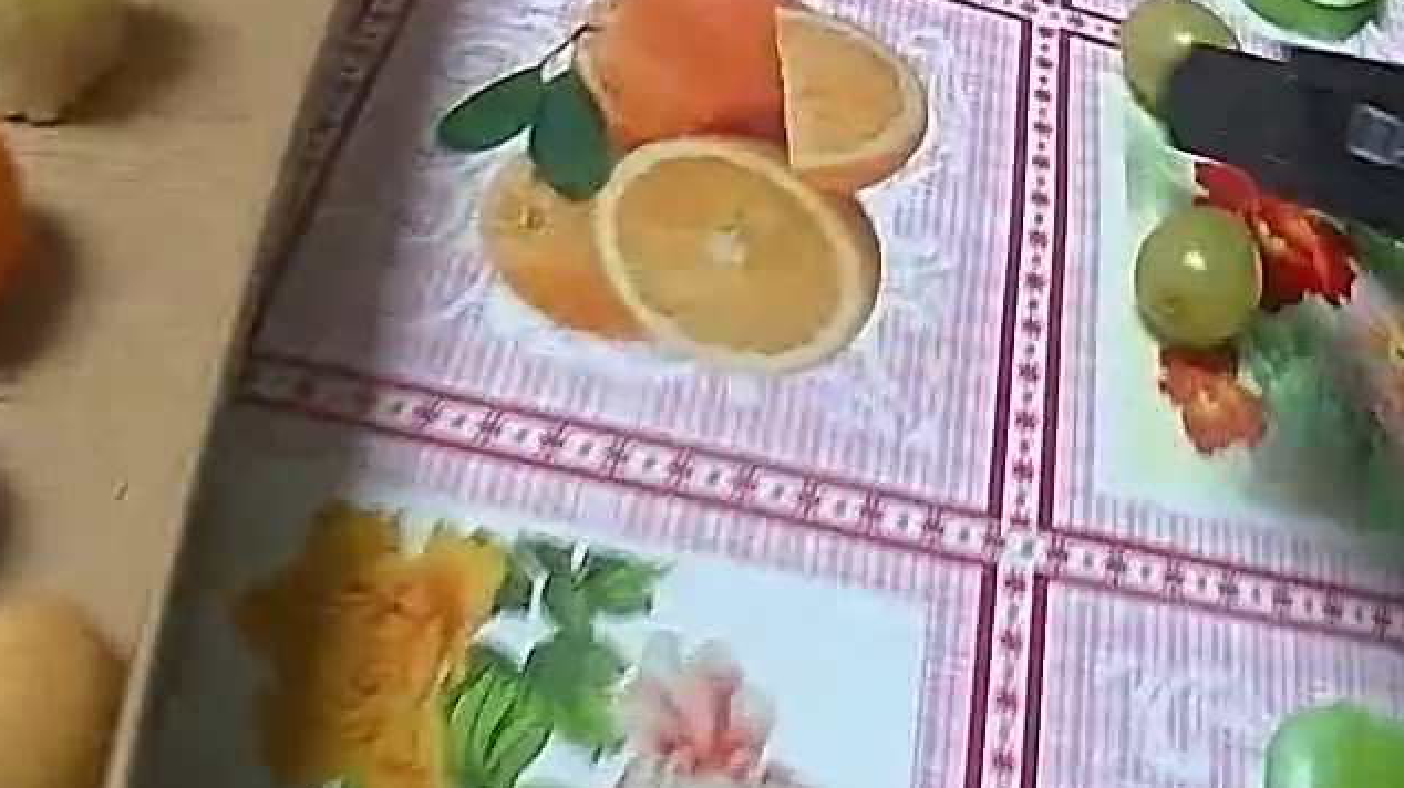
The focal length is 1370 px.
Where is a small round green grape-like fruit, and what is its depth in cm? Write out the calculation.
Pixel: (1194, 253)
Opposite edges: (1198, 204), (1198, 350)
Apparent size = 350 - 204 = 146 px
True size ≈ 2.4 cm
Depth = focal length * true size / apparent size = 1370 * 2.4 / 146 = 22.5 cm
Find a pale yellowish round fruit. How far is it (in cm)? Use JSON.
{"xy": [27, 693], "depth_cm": 13.1}
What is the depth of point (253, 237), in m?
0.153
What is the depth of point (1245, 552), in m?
0.211
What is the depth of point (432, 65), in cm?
22.2
